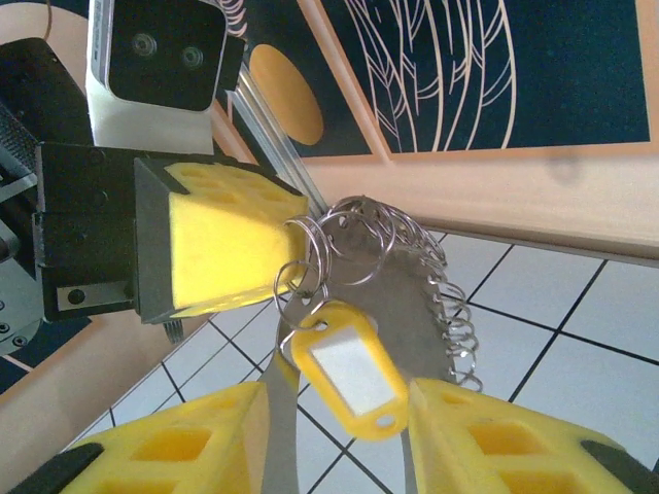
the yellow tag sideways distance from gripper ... right: 0.2 cm
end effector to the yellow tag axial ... 1.5 cm
